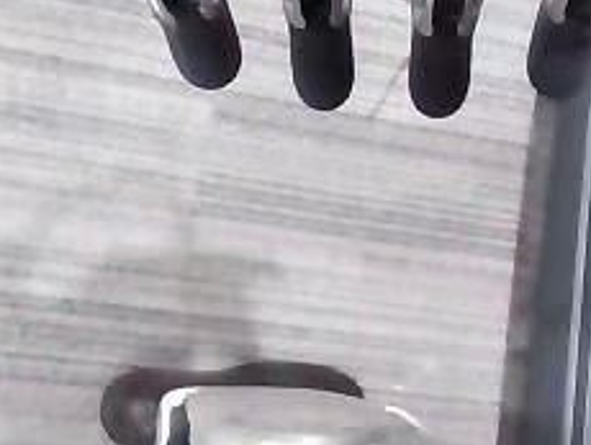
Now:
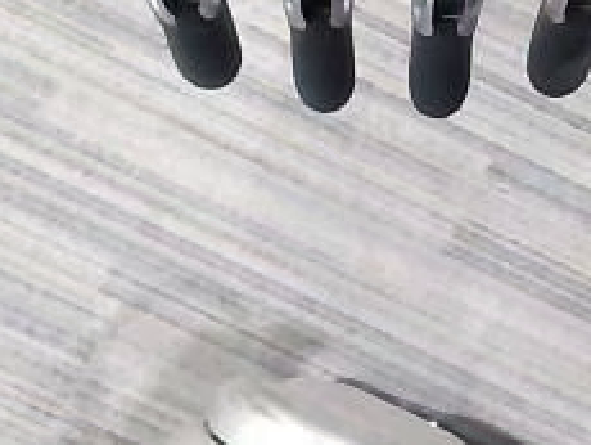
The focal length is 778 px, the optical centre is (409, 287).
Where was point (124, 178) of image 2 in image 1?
out of view
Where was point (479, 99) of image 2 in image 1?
hidden
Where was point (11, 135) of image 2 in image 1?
out of view
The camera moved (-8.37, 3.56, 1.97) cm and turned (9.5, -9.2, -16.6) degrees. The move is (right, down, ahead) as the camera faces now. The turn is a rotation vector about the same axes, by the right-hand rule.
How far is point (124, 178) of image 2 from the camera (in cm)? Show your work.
Match in image 1: out of view, so can't triangulate
Estimated depth ≈ 54.8 cm
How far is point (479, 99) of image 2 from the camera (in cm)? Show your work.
Match in image 1: hidden, so can't triangulate
Estimated depth ≈ 59.3 cm
